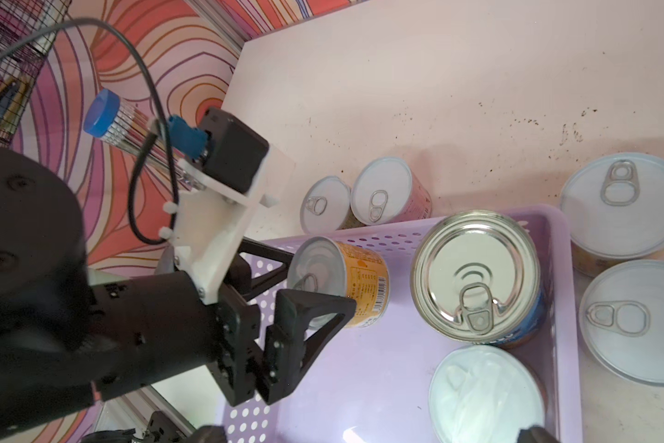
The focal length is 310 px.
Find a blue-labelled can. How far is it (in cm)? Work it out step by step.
Pixel: (476, 278)
Endpoints: (471, 342), (490, 211)
Apparent size = √((490 − 471)² + (342 − 211)²) = 132 px
Physical size ≈ 8.5 cm
Depth = focal length × physical size ÷ apparent size = 310 × 8.5 ÷ 132 = 20.0 cm
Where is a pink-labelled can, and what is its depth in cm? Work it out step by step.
Pixel: (390, 197)
Endpoints: (351, 194), (422, 185)
Apparent size = √((422 − 351)² + (194 − 185)²) = 72 px
Physical size ≈ 8.3 cm
Depth = focal length × physical size ÷ apparent size = 310 × 8.3 ÷ 72 = 35.7 cm
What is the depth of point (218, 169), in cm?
16.8
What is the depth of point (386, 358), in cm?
35.0
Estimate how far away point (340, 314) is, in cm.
24.8
